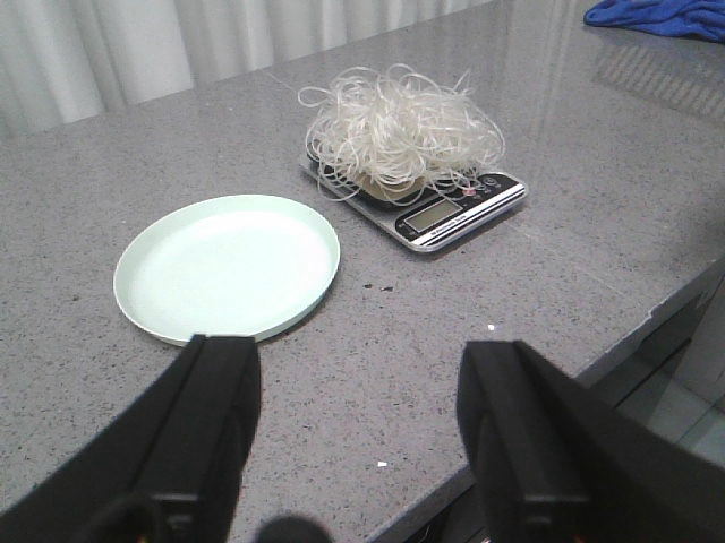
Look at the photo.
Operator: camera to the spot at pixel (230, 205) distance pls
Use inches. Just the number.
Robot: 20.9
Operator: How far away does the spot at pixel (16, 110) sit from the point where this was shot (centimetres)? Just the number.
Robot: 70.9
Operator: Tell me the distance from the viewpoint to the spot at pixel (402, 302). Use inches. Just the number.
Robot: 17.6
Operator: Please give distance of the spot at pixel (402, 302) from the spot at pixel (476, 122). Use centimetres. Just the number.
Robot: 19.7
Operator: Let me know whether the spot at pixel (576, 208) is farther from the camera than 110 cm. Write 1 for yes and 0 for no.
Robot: 0
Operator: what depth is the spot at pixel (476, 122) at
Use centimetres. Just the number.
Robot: 52.7
